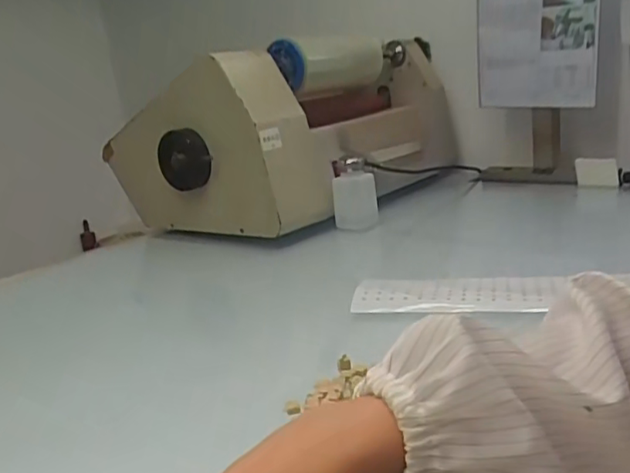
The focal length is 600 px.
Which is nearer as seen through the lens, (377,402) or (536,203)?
(377,402)

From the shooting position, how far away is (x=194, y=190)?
3.020 ft

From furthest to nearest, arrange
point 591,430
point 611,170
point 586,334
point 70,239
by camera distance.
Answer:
point 70,239 → point 611,170 → point 586,334 → point 591,430

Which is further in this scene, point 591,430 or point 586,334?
point 586,334

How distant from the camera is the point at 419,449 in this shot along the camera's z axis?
238mm

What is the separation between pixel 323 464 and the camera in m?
0.227

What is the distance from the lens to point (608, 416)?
25.1 centimetres

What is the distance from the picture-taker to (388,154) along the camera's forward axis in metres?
1.030

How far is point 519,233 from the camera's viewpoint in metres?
1.092

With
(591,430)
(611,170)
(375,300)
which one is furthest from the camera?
(611,170)

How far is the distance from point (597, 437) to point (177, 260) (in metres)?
0.730

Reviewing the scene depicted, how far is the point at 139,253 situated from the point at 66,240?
1.271 metres

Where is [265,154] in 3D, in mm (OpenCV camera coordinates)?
(-68, -114, 832)

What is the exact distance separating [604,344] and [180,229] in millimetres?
813

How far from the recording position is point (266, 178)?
33.53 inches

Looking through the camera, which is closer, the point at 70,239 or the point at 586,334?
the point at 586,334

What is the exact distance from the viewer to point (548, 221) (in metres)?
1.069

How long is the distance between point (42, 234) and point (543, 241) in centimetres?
161.3

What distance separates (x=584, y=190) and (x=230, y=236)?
60.0 centimetres

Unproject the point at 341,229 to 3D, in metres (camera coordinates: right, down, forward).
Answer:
(0.041, -0.011, 0.919)

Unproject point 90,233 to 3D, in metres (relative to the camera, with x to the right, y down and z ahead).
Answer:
(-0.731, -0.011, 1.964)

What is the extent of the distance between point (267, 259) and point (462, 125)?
432 millimetres

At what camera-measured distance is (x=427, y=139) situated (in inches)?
41.46
